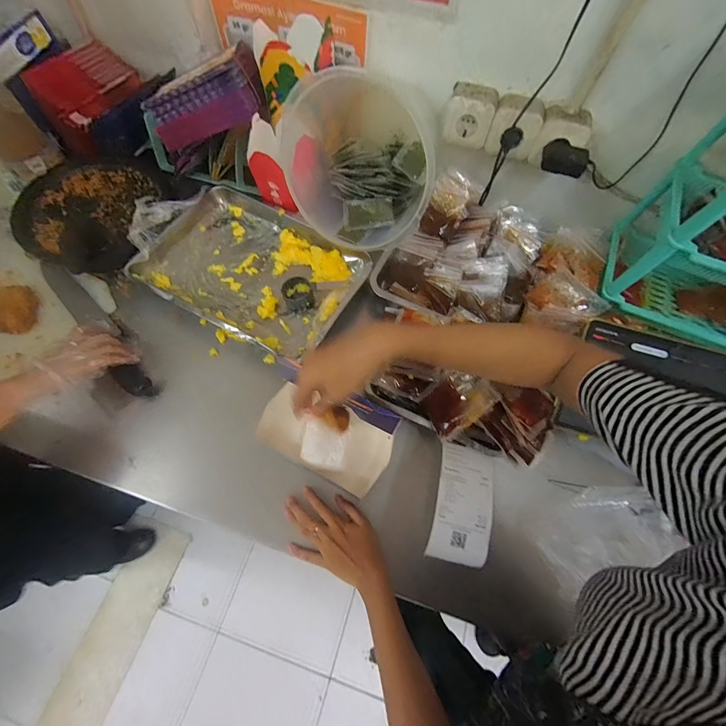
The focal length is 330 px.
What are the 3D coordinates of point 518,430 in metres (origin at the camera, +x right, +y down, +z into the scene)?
(0.227, 0.099, 0.476)

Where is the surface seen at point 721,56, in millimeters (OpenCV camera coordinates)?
(587, -502, 535)

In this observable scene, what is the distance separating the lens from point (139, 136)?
68.6 centimetres

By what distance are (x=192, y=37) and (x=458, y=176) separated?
1.892 feet

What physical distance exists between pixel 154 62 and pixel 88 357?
2.172 ft

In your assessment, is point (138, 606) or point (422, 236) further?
point (138, 606)

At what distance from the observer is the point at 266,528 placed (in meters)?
0.476

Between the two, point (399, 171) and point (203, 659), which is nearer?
point (399, 171)

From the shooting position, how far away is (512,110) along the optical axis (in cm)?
57.7

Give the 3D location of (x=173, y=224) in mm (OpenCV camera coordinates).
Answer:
(-372, -271, 641)

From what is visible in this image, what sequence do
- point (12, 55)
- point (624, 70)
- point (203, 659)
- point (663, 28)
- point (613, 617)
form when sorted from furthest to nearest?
1. point (203, 659)
2. point (12, 55)
3. point (624, 70)
4. point (663, 28)
5. point (613, 617)

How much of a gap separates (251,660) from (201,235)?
4.476ft

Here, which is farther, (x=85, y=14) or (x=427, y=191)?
(x=85, y=14)

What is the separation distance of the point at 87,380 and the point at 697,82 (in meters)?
1.163

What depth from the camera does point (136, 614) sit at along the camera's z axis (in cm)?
113.4

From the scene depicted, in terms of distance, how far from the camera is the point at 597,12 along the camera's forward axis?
1.508ft

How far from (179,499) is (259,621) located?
98.4cm

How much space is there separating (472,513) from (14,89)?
112.4cm

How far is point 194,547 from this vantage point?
120.5 cm

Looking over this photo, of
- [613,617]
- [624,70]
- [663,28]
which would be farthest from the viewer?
[624,70]

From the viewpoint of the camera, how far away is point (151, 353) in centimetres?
57.2

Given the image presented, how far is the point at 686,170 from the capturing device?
21.02 inches

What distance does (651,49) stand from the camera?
49.5 centimetres
